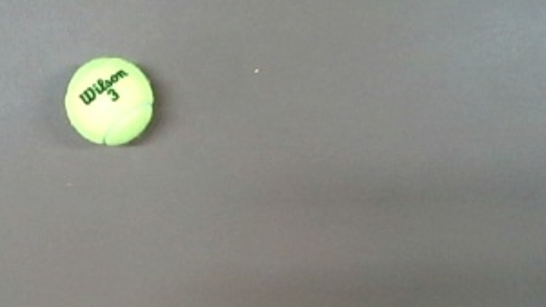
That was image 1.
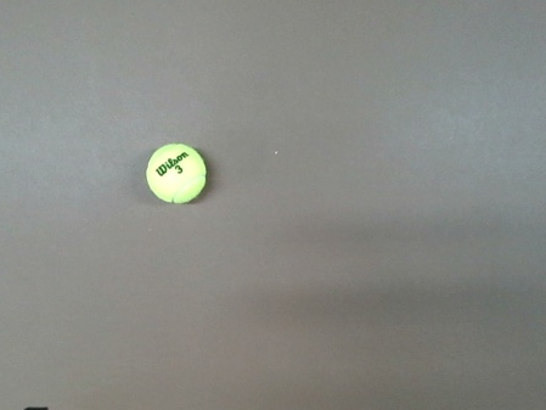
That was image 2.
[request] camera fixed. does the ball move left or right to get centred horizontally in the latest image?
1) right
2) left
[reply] 1) right
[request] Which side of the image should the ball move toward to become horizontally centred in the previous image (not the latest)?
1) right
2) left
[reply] 1) right
